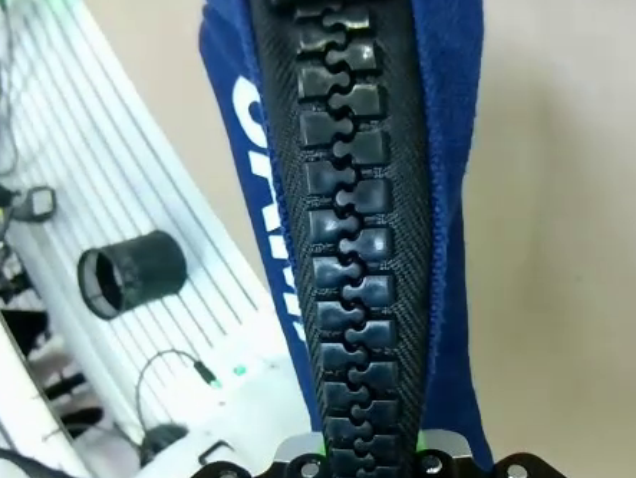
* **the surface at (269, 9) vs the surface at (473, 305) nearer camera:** the surface at (269, 9)
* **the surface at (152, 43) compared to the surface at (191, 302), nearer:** the surface at (152, 43)
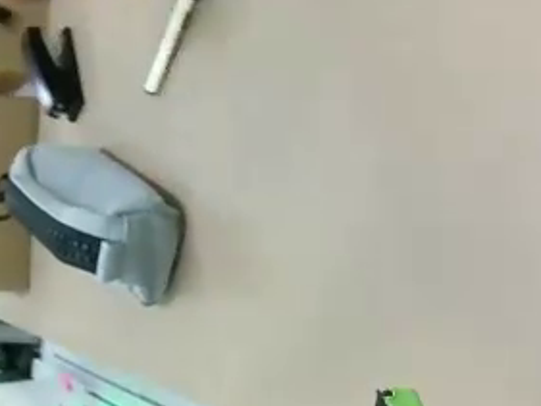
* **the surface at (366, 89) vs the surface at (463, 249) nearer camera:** the surface at (463, 249)
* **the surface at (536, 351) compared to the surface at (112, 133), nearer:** the surface at (536, 351)
